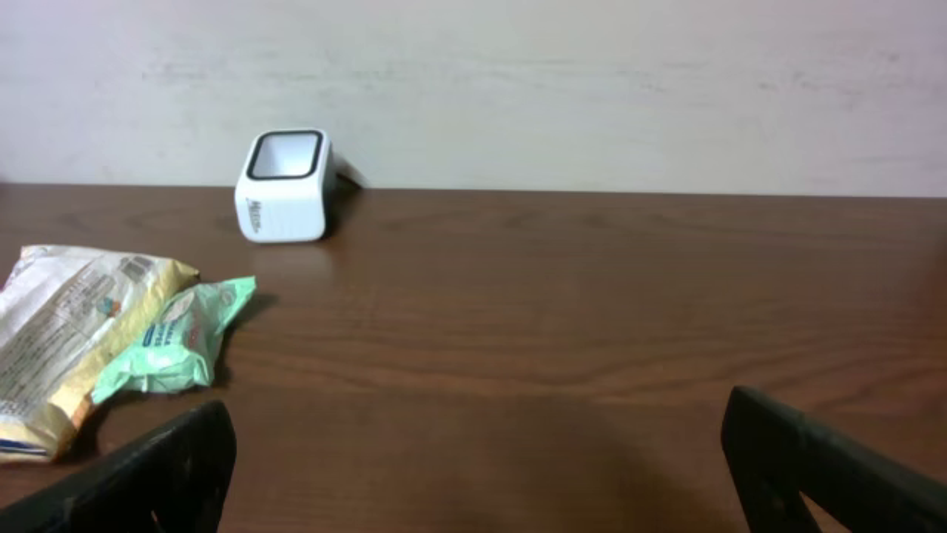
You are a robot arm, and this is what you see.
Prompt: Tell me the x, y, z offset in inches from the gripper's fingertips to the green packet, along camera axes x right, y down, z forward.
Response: (-7.6, 1.1, 8.3)

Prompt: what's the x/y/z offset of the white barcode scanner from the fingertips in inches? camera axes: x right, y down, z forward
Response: (-7.1, -4.8, 15.1)

